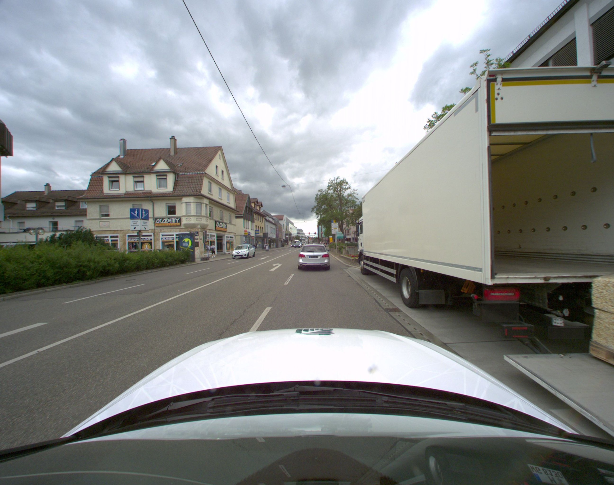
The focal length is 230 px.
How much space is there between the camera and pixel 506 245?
5556mm

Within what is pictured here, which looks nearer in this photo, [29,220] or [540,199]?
[540,199]

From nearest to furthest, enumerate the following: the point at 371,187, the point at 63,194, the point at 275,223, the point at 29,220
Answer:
1. the point at 371,187
2. the point at 29,220
3. the point at 63,194
4. the point at 275,223

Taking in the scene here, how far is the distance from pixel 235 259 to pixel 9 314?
1842 cm

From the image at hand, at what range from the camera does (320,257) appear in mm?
12001

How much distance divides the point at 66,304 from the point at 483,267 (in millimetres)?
9498

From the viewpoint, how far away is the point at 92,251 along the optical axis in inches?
439

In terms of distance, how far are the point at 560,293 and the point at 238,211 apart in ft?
129

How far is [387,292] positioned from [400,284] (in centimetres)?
114

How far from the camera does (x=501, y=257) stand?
5.12 meters

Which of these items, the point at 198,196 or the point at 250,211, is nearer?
the point at 198,196

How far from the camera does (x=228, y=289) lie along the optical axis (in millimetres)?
7549

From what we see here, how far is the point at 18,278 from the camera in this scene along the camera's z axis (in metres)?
8.10

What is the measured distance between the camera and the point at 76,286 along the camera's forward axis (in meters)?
9.66

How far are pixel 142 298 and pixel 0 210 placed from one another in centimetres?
1310

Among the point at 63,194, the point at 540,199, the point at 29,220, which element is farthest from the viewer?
the point at 63,194

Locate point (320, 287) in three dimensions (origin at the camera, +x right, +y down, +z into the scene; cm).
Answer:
(31, 153, 760)

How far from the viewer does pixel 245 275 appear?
11.0 m

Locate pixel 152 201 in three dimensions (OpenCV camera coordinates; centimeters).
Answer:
(-1828, -447, 2650)

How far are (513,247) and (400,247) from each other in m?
2.55

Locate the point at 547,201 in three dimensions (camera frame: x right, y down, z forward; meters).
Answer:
(4.66, -0.78, 4.54)

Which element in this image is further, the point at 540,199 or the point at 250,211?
the point at 250,211

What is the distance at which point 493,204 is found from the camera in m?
5.93
